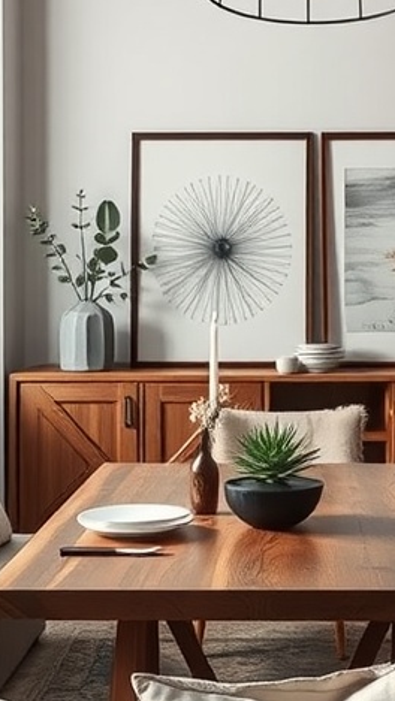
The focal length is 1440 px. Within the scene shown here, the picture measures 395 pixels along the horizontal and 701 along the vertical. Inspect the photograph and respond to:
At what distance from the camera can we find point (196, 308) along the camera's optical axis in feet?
21.1

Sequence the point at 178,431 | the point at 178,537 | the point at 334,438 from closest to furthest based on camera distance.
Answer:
the point at 178,537, the point at 334,438, the point at 178,431

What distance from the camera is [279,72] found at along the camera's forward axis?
21.0 feet

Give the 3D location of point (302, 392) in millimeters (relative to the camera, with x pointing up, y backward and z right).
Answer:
(-186, -6358, 466)

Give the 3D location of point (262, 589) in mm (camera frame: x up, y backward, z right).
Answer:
(-436, -2610, 119)

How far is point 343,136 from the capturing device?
638 centimetres

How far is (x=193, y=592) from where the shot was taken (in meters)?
2.63

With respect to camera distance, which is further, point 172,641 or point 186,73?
point 186,73

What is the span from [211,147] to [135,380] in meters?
1.17

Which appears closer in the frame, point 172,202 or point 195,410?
point 195,410

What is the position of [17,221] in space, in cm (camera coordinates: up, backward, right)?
(57, -638, -79)

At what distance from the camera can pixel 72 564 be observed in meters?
2.89

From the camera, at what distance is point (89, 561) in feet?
9.58

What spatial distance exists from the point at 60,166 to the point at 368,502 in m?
3.23

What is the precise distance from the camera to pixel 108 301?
6.43m

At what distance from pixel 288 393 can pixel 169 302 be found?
2.20 feet

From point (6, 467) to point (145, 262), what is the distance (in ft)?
3.63

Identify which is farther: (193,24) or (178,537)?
(193,24)

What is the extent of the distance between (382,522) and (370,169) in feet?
10.8

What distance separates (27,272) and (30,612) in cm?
400

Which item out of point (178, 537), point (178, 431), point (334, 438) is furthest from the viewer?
point (178, 431)

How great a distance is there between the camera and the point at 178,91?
6422mm

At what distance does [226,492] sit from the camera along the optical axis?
329 centimetres
